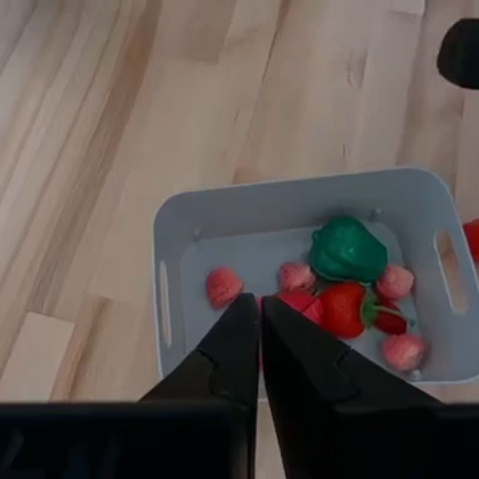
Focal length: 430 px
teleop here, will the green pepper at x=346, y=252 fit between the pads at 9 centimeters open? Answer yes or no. Yes.
